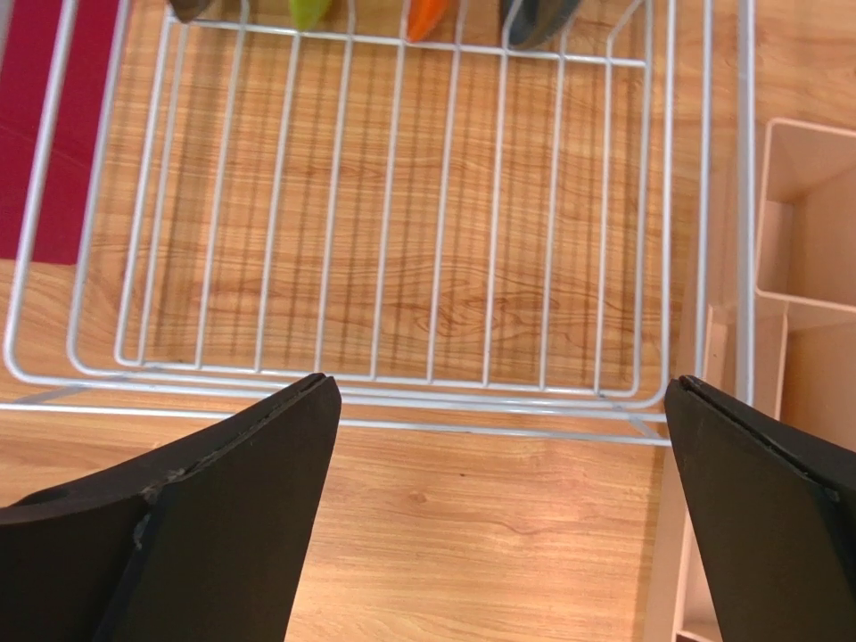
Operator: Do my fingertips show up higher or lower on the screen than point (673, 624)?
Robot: The fingertips are higher in the camera image.
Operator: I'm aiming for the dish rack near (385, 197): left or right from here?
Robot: Left, as far as I can tell.
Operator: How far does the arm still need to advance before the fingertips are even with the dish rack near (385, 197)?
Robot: The dish rack near (385, 197): 18.6 centimeters.
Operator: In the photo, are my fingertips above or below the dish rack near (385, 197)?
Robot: In the photo, the fingertips are below the dish rack near (385, 197).
